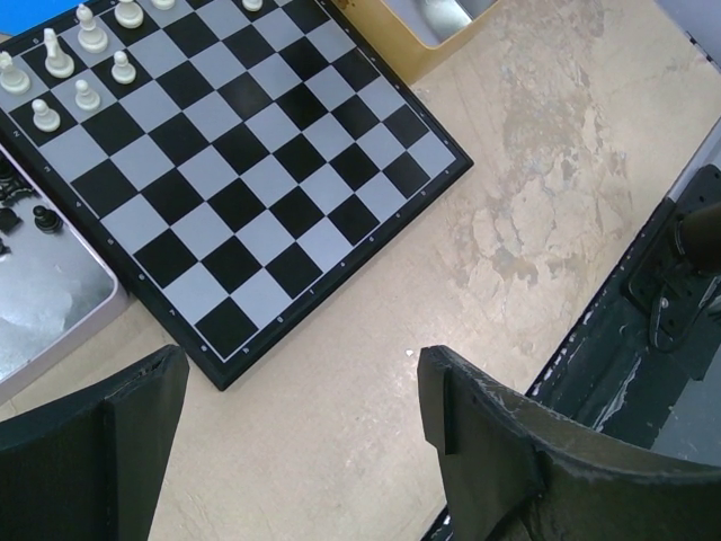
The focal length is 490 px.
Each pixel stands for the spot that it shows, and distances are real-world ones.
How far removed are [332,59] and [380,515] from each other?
1.179ft

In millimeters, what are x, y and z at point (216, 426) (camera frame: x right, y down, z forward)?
(-99, 107, 325)

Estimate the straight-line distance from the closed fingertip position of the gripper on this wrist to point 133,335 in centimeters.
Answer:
22.2

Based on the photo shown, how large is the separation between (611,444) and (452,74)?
0.442 metres

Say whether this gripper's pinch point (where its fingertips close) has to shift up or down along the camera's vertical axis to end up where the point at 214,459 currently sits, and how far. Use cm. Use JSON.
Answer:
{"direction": "down", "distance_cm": 10.1}

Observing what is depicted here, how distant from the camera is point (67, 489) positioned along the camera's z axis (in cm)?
7.7

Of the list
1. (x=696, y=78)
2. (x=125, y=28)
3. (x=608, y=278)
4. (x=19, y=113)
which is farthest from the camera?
(x=696, y=78)

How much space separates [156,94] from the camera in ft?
1.141

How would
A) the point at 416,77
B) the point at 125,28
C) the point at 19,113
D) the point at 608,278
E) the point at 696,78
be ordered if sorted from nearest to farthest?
the point at 19,113 → the point at 125,28 → the point at 416,77 → the point at 608,278 → the point at 696,78

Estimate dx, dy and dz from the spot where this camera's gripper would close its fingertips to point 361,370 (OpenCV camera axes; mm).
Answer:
(16, 49, 220)

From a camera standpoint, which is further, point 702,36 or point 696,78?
point 702,36

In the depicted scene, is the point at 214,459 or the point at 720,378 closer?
the point at 214,459

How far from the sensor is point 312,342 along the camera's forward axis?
0.360m

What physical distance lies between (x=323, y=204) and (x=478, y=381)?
0.275 meters

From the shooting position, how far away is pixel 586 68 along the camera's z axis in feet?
1.716

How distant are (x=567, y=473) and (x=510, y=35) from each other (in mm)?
525

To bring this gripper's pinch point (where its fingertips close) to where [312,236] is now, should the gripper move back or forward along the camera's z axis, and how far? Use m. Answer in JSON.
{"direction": "forward", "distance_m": 0.214}

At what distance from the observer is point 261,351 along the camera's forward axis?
1.090 ft

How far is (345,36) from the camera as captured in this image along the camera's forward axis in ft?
1.359

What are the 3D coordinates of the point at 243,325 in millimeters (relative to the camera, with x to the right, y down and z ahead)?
(-81, 38, 330)

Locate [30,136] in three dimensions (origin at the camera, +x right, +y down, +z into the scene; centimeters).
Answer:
(-22.3, -9.0, 31.3)

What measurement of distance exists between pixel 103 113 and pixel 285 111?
132mm

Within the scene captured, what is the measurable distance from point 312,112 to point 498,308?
224mm

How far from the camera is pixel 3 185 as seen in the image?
308mm

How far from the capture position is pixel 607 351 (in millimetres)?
439

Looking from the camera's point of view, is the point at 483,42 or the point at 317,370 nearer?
the point at 317,370

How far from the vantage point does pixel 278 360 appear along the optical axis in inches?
13.73
